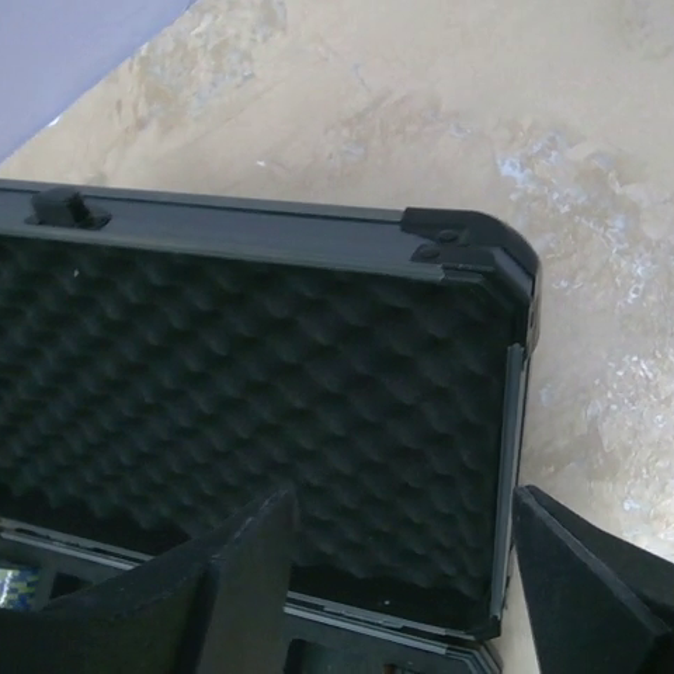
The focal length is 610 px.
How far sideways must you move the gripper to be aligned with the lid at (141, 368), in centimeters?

12.4 centimeters left

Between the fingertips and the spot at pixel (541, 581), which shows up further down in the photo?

the spot at pixel (541, 581)

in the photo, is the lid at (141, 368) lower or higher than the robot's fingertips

higher

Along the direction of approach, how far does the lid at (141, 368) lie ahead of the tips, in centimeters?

roughly 12.2 centimeters

